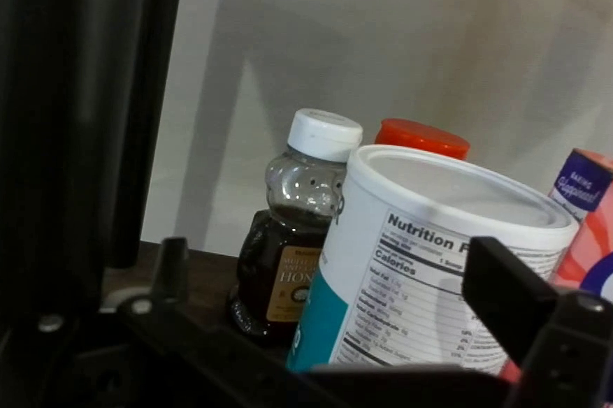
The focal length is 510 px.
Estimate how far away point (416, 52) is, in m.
0.482
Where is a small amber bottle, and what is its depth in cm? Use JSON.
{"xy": [306, 172], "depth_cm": 28.5}
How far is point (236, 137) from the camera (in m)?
0.503
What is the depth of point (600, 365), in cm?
8.9
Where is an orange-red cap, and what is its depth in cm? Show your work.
Location: (406, 133)
Opposite edges: (380, 129), (469, 146)
Size in pixels = √((469 - 380)² + (146 - 129)²) = 91 px
Real size ≈ 5.3 cm
Depth = focal length × real size / size in pixels = 510 × 5.3 / 91 = 29.7 cm
